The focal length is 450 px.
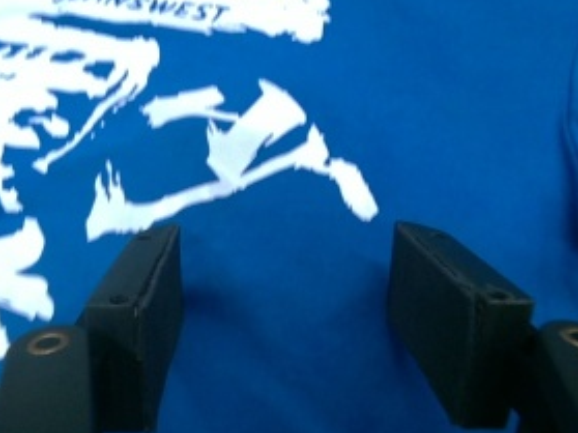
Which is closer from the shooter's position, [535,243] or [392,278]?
[392,278]

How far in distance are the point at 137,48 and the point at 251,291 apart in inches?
3.27

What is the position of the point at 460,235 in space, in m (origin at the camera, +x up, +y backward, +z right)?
(-0.005, -0.120, 0.044)

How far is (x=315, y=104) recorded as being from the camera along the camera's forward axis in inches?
5.18

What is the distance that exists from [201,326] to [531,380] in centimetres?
6.7

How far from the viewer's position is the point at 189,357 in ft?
0.334

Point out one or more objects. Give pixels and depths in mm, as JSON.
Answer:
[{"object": "printed cloth", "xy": [429, 102], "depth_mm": 135}]

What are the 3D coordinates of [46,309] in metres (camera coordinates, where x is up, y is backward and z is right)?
(-0.022, -0.102, -0.058)

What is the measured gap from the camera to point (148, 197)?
0.379 ft

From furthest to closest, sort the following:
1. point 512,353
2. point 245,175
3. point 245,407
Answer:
1. point 245,175
2. point 245,407
3. point 512,353

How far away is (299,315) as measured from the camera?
107 mm

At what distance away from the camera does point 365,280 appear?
0.112 m

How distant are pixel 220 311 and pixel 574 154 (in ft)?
0.349

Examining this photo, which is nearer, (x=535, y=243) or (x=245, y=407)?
(x=245, y=407)

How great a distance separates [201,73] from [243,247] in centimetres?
5.6

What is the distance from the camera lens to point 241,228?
0.114 m

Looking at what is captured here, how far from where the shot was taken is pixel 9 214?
0.363 ft

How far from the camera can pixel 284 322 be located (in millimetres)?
107
